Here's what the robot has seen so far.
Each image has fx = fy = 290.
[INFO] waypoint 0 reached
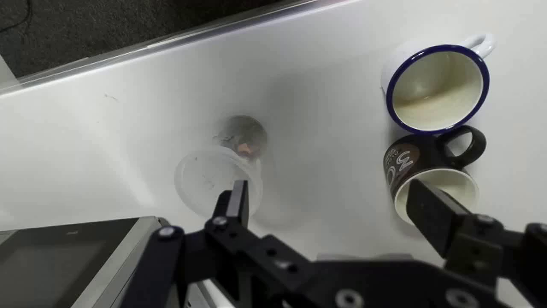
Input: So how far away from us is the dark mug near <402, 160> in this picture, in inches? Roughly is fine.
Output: I'd estimate 15 inches.
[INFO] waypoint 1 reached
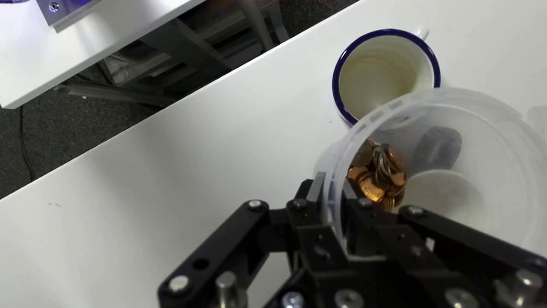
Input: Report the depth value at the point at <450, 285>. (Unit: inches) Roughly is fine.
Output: Depth: 3 inches.
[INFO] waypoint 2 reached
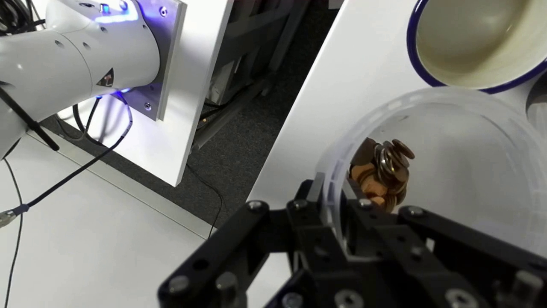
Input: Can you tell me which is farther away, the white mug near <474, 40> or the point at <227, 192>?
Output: The point at <227, 192>, by depth.
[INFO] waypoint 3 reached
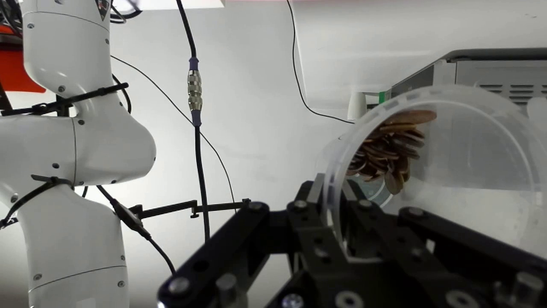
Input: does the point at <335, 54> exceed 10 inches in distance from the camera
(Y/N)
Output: Y
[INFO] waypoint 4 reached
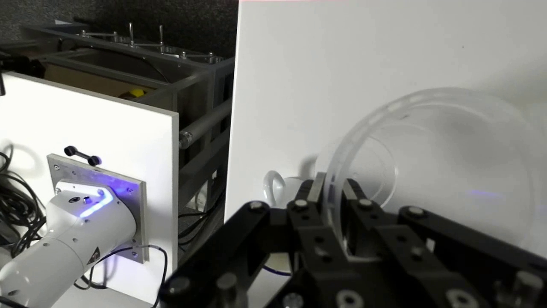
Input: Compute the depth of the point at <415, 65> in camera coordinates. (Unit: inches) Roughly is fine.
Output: It's about 11 inches away.
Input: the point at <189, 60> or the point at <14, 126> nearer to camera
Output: the point at <14, 126>
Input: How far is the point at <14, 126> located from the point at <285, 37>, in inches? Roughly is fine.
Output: ~29 inches
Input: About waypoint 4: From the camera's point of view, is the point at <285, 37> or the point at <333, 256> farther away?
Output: I'd go with the point at <285, 37>.
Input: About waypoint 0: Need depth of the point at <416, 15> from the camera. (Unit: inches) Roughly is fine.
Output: Depth: 13 inches.
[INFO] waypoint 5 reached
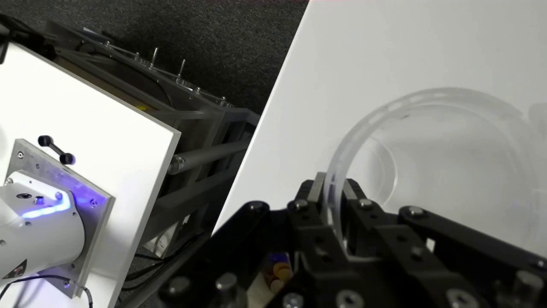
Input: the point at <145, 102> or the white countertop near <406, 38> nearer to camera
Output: It looks like the white countertop near <406, 38> is nearer.
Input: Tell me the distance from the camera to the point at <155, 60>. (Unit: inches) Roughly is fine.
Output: Approximately 54 inches.
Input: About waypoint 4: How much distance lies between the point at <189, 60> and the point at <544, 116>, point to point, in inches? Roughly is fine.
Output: approx 38 inches
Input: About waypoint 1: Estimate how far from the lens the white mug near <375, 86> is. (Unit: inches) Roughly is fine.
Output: Somewhere near 13 inches.
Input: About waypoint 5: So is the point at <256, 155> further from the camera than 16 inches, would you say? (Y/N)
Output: N
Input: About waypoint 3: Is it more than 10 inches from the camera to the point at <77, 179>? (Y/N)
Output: Y
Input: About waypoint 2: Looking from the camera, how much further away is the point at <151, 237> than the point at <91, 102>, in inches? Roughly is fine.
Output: That's about 48 inches.
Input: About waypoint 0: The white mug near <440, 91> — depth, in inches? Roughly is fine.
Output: It's about 14 inches away.
